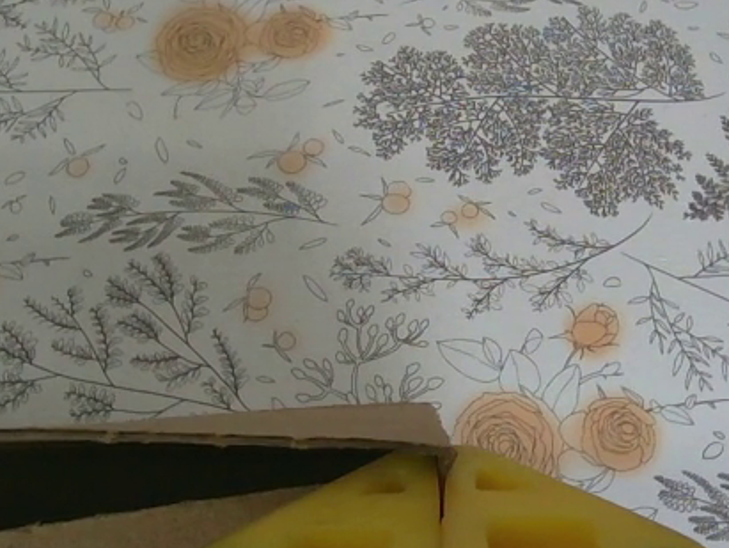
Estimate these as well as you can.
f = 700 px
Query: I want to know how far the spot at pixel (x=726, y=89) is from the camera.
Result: 0.292 m
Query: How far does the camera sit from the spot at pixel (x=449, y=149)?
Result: 0.291 m
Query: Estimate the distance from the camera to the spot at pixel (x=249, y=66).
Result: 0.311 m
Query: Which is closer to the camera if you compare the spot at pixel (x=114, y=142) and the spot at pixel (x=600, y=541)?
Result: the spot at pixel (x=600, y=541)
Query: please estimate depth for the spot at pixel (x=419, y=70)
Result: 0.305 m
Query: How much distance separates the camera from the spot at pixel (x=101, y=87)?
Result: 0.312 m
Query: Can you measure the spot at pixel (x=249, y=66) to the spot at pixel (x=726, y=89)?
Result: 0.215 m
